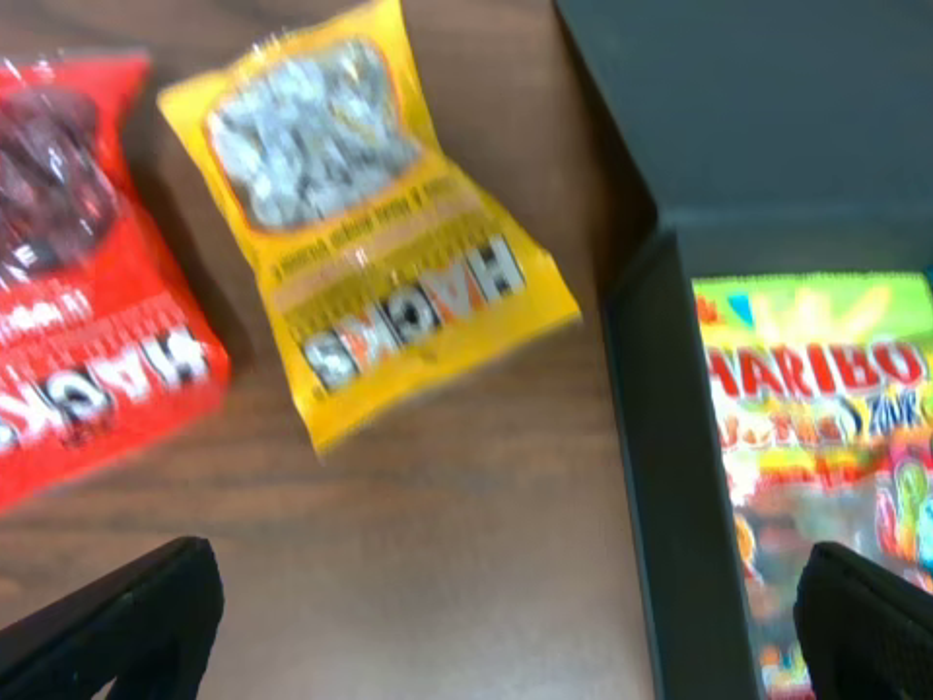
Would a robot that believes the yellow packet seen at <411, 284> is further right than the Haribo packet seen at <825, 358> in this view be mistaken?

yes

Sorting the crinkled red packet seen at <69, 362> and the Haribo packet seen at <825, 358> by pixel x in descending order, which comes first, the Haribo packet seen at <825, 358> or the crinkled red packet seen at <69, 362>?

the Haribo packet

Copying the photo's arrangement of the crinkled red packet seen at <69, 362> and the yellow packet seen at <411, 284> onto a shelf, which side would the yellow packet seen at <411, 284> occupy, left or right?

right

